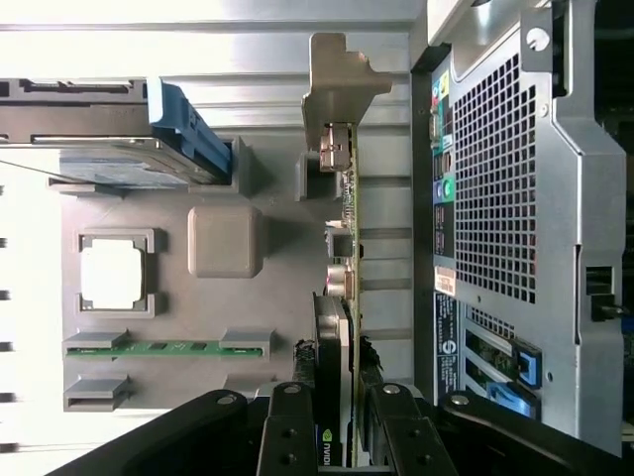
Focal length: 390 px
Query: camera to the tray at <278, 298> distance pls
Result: The camera is 11.7 in from the tray at <278, 298>.
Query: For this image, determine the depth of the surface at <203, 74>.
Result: Somewhere near 11.6 in.
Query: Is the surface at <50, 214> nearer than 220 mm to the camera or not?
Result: no
